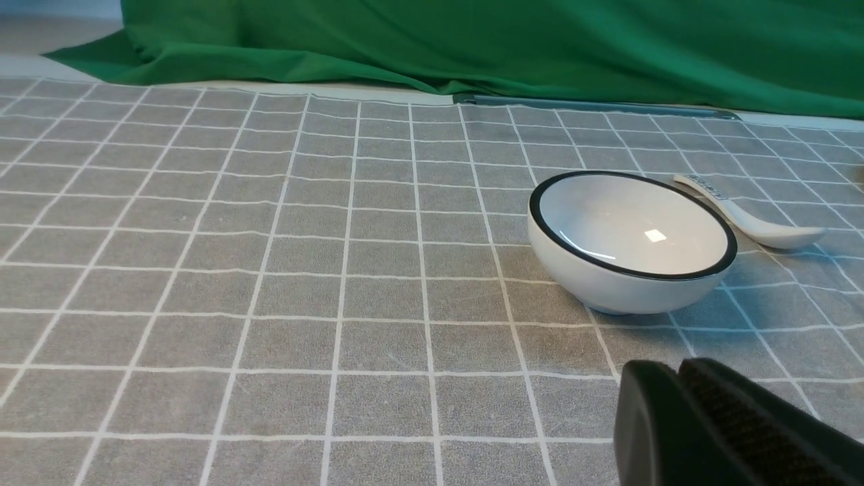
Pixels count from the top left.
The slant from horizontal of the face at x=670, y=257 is 36°.
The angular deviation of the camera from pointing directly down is 56°.
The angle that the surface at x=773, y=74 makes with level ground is 84°.
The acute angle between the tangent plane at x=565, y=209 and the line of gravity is 41°.
